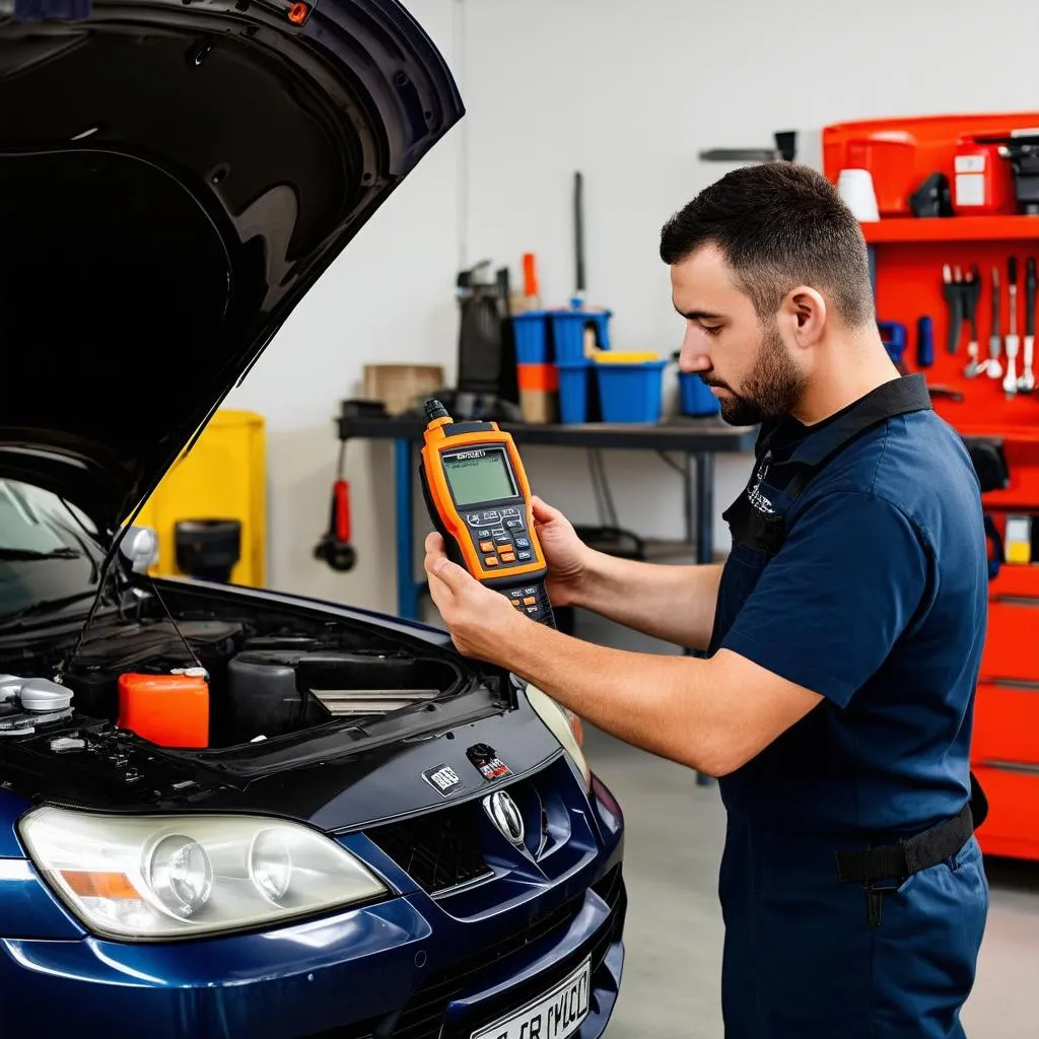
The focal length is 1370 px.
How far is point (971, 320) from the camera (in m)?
3.76
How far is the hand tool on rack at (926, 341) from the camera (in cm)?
379.5
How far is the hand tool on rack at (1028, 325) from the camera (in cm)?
372.3
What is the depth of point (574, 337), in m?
4.65
